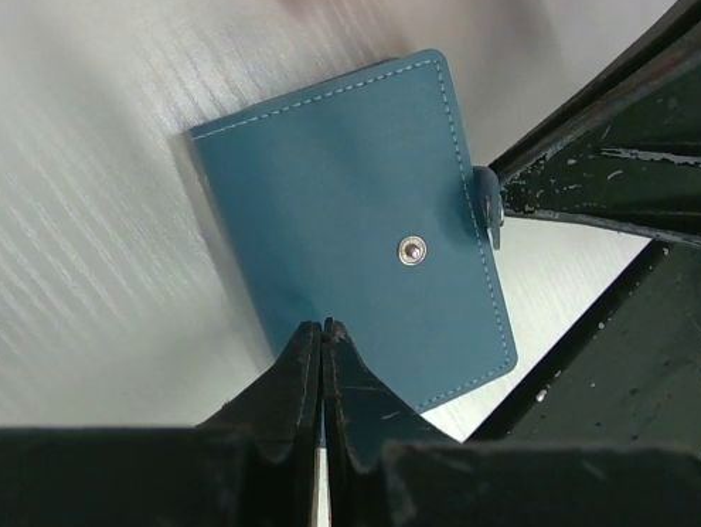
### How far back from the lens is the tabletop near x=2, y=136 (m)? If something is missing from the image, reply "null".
About 0.133 m

